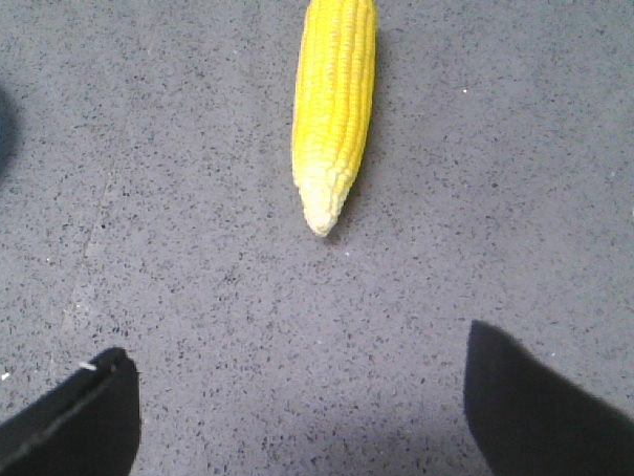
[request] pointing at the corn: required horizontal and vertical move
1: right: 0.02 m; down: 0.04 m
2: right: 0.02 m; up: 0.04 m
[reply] 2
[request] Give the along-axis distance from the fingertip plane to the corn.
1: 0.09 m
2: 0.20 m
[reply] 2
